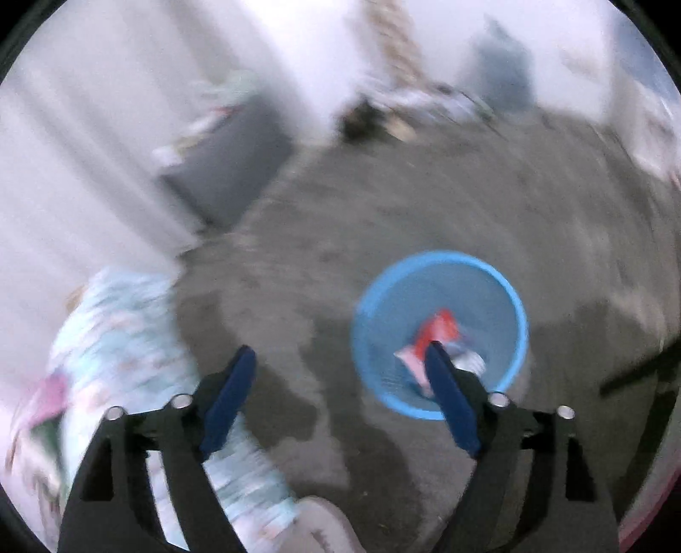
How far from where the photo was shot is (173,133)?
943mm

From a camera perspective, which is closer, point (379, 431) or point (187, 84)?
point (379, 431)

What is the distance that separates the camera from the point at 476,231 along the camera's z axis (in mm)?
634

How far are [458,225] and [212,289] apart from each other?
896 millimetres

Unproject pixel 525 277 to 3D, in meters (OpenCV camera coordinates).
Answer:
(0.454, -0.007, 0.517)

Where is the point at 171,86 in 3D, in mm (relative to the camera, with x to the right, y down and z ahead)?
(-799, -934, 806)

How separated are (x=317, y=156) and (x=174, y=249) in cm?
83.2

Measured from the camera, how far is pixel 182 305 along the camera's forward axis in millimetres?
987

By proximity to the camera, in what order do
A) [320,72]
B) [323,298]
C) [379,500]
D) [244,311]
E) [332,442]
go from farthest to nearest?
[320,72]
[244,311]
[323,298]
[332,442]
[379,500]

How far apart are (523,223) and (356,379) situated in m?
0.61

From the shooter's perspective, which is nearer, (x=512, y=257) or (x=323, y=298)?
(x=512, y=257)

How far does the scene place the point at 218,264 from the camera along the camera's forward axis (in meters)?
1.02

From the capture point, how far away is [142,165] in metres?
0.88

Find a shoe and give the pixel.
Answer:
(315, 528)

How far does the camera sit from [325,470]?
479 mm

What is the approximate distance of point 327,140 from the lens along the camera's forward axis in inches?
46.39

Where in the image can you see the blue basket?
(509,298)

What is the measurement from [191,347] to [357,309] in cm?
63.5

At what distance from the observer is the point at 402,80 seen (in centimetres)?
97.5

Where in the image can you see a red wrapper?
(439, 328)
